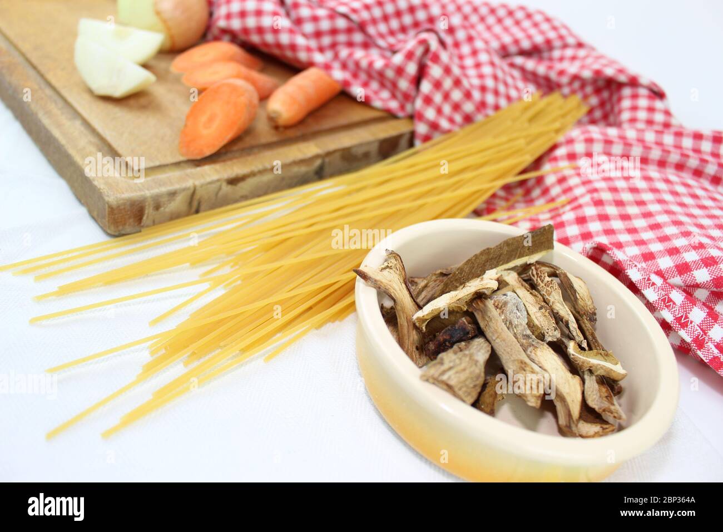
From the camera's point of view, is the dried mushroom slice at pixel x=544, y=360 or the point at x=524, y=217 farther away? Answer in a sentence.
The point at x=524, y=217 is more distant.
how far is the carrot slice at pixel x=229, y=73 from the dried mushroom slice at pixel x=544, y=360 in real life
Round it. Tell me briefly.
Best guess: 26 cm.
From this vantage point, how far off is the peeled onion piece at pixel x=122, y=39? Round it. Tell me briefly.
51 cm.
